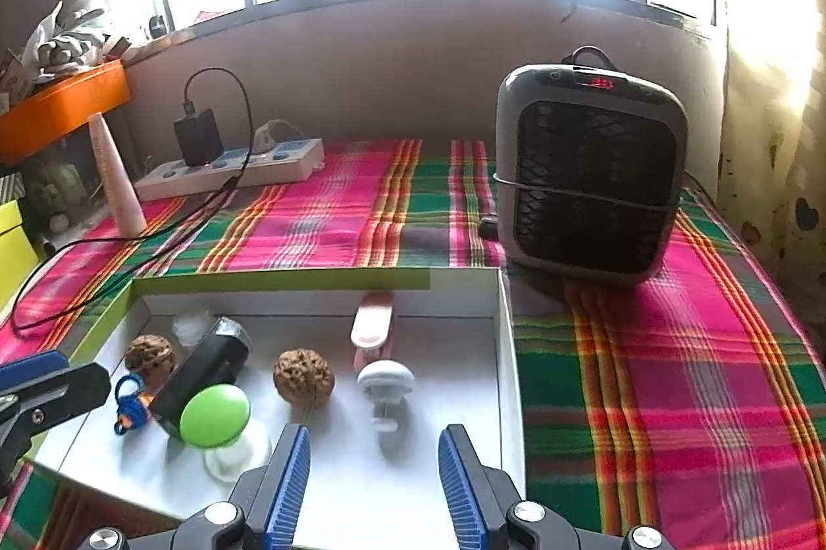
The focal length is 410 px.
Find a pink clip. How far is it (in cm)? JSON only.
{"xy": [371, 333], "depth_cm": 19.5}
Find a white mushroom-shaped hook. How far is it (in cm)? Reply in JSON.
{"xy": [386, 380], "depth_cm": 17.8}
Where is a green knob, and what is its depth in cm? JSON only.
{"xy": [214, 419], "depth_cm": 16.0}
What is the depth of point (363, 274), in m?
0.218
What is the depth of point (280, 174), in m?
0.409
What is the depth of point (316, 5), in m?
0.409
